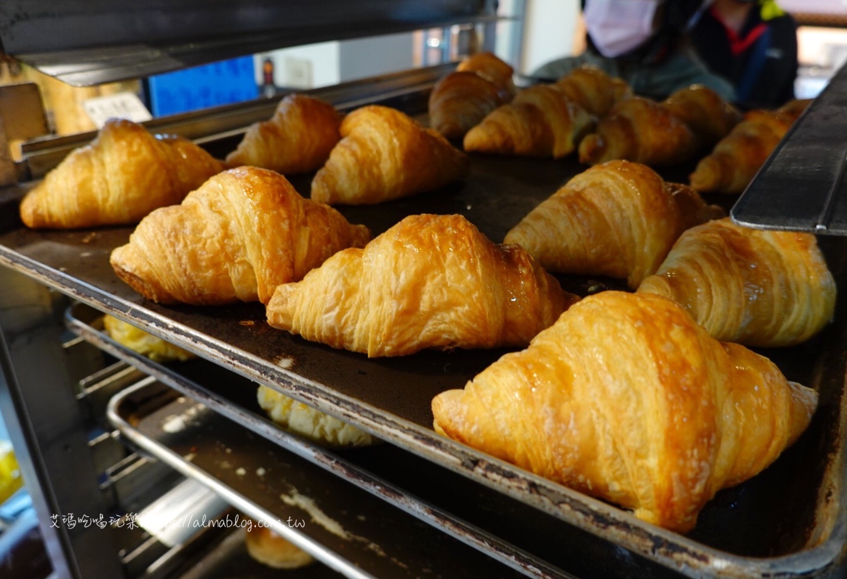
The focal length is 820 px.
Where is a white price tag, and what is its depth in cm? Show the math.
Location: (116, 108)
Opposite edges: (83, 108), (149, 111)
Apparent span = √((149 − 83)² + (111 − 108)²) = 66 px
Actual span ≈ 8.0 cm
Distance = focal length × actual span ÷ apparent span = 820 × 8.0 ÷ 66 = 99.4 cm
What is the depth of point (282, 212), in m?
0.69
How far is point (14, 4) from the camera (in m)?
0.72
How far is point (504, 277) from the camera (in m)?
0.64
